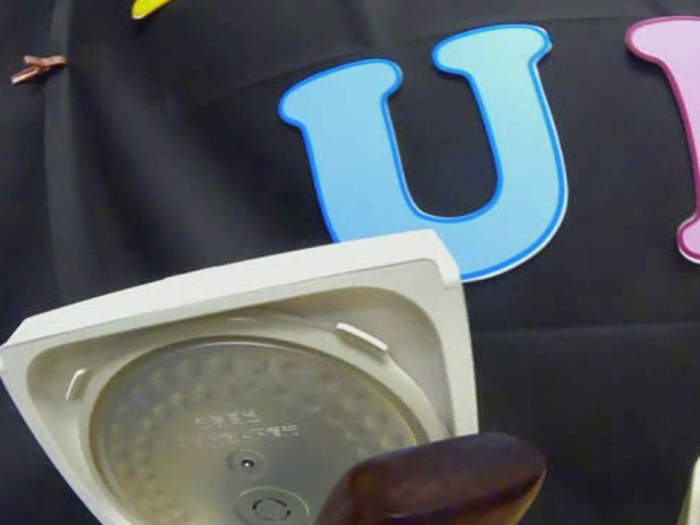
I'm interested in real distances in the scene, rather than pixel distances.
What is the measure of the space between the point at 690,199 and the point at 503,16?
292mm

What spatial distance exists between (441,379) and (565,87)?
39.5 centimetres

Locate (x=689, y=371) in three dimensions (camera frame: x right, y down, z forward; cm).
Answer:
(36.0, 11.7, 38.2)

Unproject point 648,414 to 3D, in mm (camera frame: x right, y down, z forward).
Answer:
(327, 175, 405)

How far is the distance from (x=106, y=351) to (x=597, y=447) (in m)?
0.501

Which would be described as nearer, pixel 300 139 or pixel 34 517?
pixel 300 139

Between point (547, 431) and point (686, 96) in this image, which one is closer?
point (686, 96)

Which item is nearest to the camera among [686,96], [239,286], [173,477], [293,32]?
[239,286]

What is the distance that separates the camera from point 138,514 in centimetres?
21.0

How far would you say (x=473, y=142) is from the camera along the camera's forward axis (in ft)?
1.513

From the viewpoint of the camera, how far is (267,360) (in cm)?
18.6

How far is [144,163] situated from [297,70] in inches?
9.61

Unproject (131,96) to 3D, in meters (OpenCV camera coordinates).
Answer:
(-0.320, -0.290, 0.598)

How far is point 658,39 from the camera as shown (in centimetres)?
35.6

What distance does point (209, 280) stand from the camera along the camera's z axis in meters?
0.180

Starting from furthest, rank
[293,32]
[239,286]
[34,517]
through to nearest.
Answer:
[34,517]
[293,32]
[239,286]

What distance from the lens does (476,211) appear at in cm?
46.8

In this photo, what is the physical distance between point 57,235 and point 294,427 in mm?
650

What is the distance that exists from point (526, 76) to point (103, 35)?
654mm

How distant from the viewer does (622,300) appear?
1.355 feet

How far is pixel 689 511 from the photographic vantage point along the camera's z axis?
213 mm

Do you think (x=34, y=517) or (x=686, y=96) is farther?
(x=34, y=517)

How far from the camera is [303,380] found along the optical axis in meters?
0.190
